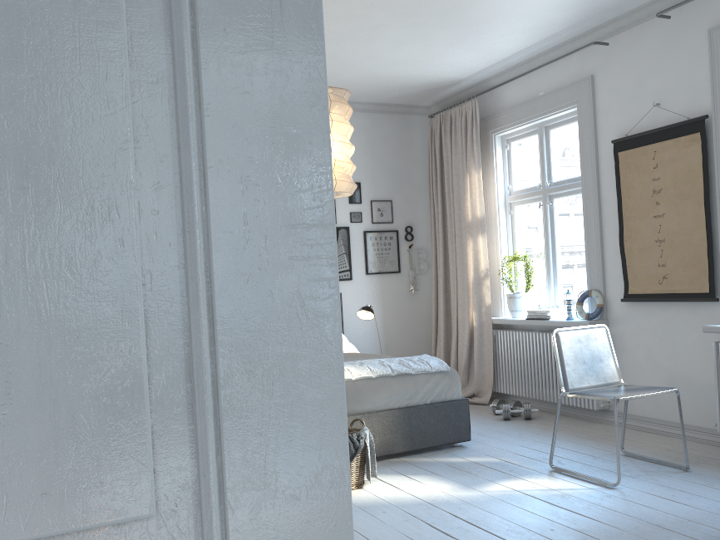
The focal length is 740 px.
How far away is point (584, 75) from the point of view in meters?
5.43

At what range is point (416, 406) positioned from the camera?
4.69 m

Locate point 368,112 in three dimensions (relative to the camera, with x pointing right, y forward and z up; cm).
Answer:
(8, 708, 150)

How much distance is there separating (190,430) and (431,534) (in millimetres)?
2814

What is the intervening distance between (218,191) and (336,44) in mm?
4841

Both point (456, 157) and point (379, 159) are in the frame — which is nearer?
point (456, 157)

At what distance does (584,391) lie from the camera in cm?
408

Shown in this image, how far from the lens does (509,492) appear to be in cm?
377

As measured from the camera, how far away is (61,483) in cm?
59

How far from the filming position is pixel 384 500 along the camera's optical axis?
3770mm

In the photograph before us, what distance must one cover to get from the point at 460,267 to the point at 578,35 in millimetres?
2200

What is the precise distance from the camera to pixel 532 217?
20.5ft

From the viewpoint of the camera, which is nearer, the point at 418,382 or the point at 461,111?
the point at 418,382

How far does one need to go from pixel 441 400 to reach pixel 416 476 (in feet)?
2.37

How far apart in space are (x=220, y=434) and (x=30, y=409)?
0.16 metres

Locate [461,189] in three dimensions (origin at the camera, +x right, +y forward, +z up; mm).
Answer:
(898, 6490, 713)

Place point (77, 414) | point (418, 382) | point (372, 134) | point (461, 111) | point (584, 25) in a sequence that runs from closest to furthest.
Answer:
point (77, 414)
point (418, 382)
point (584, 25)
point (461, 111)
point (372, 134)

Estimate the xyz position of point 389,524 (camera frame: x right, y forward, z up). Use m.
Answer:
(0.14, 3.40, -1.18)

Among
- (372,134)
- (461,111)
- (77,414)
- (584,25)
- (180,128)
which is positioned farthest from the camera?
(372,134)

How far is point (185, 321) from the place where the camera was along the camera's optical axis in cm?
65

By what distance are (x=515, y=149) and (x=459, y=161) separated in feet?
1.62

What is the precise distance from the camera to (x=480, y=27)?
504cm
